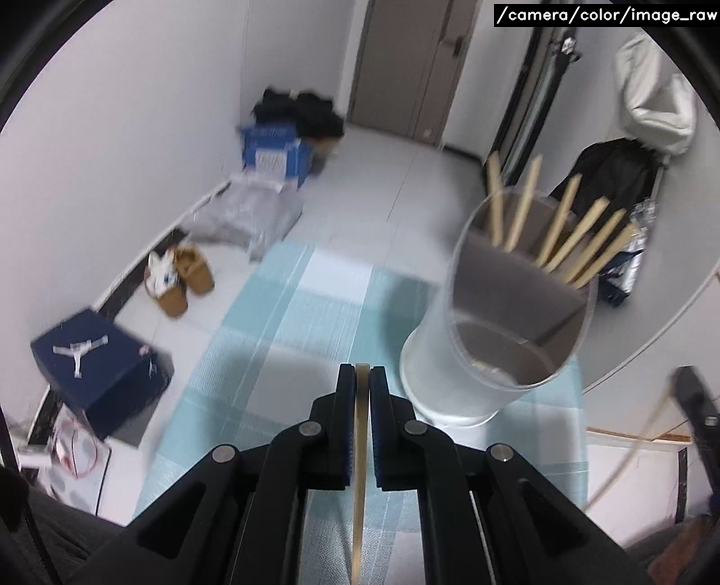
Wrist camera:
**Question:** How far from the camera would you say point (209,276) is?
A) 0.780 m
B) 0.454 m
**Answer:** A)

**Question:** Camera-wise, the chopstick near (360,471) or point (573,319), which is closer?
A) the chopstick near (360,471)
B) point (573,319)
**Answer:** A)

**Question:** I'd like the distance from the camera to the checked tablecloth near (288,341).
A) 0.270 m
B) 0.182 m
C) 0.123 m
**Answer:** A)

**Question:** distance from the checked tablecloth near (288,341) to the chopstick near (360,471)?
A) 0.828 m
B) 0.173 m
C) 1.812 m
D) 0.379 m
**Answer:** B)

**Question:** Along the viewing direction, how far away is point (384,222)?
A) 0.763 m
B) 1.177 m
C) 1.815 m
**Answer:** B)

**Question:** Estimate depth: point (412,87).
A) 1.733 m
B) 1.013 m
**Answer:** A)

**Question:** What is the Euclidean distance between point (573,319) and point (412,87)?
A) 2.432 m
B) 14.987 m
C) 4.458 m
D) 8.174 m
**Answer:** A)

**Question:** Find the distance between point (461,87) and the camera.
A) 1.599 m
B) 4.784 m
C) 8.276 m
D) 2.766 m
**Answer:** A)

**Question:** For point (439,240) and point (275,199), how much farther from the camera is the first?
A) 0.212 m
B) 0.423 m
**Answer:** A)

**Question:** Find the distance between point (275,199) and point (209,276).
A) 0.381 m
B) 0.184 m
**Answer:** A)

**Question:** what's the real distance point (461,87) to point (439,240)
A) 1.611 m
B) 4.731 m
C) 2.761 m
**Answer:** A)

